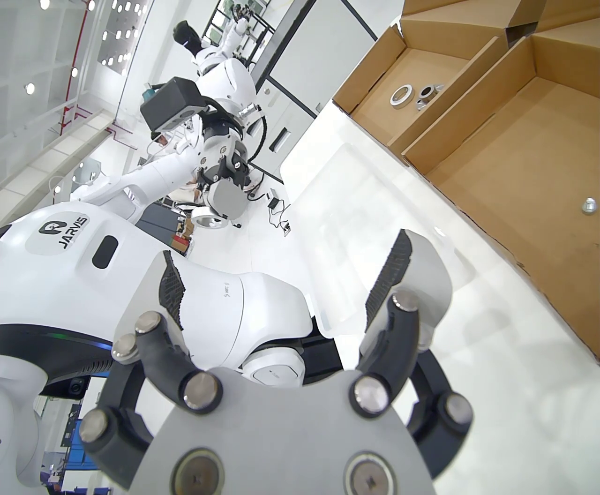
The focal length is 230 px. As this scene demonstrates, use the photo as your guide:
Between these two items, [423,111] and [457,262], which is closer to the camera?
[457,262]

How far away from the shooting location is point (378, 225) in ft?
1.354

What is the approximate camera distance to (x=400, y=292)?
0.075 metres

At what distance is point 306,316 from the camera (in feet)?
1.853

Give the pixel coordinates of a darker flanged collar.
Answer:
(427, 93)

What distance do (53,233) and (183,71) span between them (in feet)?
23.194

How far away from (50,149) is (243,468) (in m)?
7.574

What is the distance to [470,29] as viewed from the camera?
1.035 ft

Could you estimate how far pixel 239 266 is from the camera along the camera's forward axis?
8.588ft

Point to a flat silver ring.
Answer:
(402, 97)

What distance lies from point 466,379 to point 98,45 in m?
8.275

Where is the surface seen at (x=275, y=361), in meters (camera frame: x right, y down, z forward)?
(-0.032, 0.267, 0.493)

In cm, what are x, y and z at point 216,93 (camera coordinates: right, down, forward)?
(-12.0, -24.2, 35.9)

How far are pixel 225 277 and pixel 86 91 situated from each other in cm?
821.0

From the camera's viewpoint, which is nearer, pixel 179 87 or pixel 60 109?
pixel 179 87

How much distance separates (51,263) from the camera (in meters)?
0.288

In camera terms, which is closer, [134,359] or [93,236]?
[134,359]

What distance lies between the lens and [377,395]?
0.176 ft

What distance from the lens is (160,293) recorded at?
0.093 meters
